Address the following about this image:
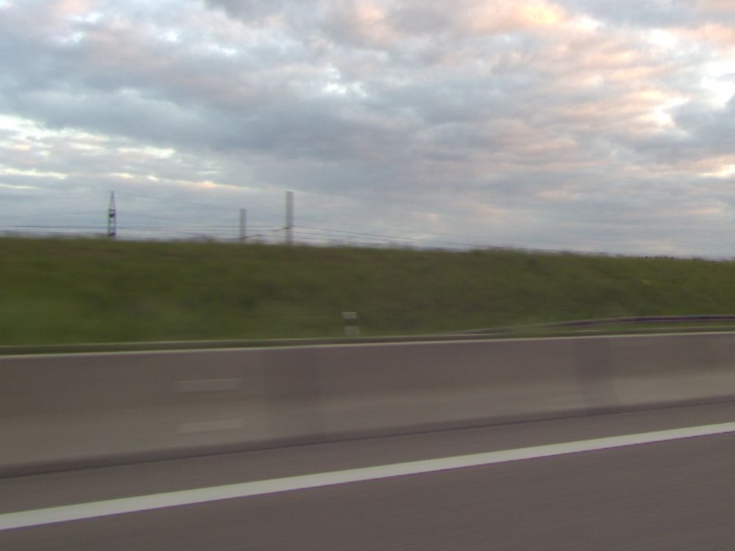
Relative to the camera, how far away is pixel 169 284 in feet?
95.7

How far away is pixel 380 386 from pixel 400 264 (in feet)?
92.5

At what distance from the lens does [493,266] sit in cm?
3720

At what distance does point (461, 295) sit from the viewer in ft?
111

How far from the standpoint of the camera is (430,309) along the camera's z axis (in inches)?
1270

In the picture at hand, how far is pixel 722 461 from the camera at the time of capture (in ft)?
20.3

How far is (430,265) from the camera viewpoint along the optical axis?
117 feet

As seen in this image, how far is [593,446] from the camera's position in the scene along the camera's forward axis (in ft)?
22.3

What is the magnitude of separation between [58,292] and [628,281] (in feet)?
91.5

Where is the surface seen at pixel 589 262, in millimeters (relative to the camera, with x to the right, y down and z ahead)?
(12427, -715, 40472)

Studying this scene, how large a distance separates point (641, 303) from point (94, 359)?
1365 inches

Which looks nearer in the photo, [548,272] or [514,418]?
[514,418]

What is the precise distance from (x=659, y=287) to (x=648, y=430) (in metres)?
35.1

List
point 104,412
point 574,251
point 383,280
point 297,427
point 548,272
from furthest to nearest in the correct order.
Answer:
point 574,251
point 548,272
point 383,280
point 297,427
point 104,412

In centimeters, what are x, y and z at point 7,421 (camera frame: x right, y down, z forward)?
(-263, 104, 588)

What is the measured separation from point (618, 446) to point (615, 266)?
36.0m

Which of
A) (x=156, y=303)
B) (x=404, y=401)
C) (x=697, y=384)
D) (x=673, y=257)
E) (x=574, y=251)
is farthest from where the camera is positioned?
(x=673, y=257)

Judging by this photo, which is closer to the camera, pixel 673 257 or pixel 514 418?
pixel 514 418

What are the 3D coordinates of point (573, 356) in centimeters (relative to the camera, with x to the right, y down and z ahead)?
(231, 86, 813)

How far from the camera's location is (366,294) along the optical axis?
31.9 meters

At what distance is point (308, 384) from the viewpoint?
6.82 m

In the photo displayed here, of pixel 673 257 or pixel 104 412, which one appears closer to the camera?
pixel 104 412

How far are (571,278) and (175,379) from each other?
34073 mm
